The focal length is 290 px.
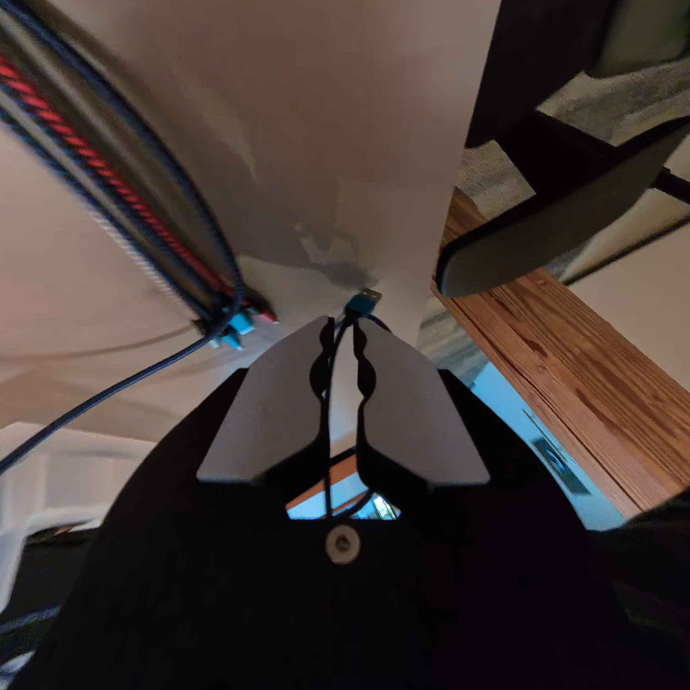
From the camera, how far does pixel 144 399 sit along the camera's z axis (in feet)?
0.551

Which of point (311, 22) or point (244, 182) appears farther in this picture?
point (244, 182)

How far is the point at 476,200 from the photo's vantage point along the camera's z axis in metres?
1.279

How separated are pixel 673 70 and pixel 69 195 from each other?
2122 millimetres

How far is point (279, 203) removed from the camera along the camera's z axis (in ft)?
0.361

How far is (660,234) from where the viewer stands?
2.735 m

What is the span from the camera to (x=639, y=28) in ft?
0.494

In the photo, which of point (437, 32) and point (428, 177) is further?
point (428, 177)

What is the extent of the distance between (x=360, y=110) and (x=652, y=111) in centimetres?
213.1

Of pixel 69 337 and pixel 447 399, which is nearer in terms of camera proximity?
pixel 447 399

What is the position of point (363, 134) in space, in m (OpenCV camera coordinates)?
(0.007, -0.075, 0.104)

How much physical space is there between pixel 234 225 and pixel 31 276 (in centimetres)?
6.4

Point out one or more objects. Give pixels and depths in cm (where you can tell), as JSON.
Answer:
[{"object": "dark blue USB cable", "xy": [332, 358]}, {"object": "black chair", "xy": [560, 209], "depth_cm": 23.8}]

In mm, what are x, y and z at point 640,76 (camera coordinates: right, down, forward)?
(1163, -1057, 1136)

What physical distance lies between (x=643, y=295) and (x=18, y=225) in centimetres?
374.0

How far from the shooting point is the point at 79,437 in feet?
0.513

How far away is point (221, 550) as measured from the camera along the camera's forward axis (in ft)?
0.158

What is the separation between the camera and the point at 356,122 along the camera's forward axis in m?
0.099
